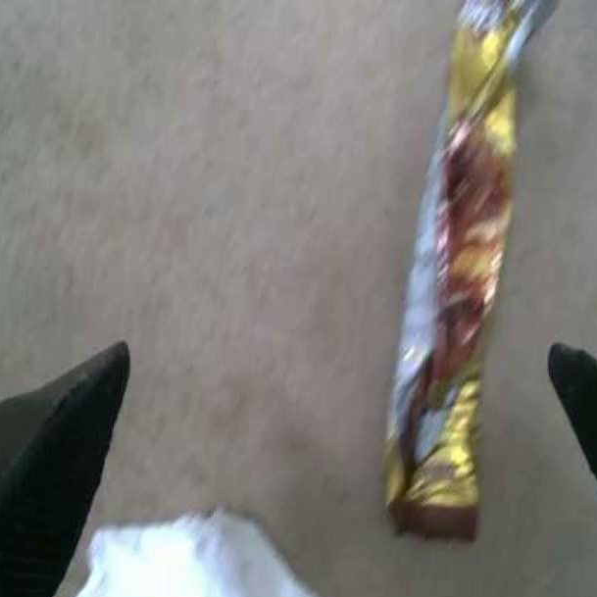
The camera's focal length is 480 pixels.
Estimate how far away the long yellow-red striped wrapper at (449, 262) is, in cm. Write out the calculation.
Physical size ≈ 3.7 cm
Edges: (414, 257), (500, 270)
Apparent size = sqrt((500 - 414)^2 + (270 - 257)^2) = 87 px
Depth = focal length * physical size / apparent size = 480 * 3.7 / 87 = 20.4 cm
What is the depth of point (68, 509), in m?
0.093
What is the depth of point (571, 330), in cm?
21.3
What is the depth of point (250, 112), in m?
0.227
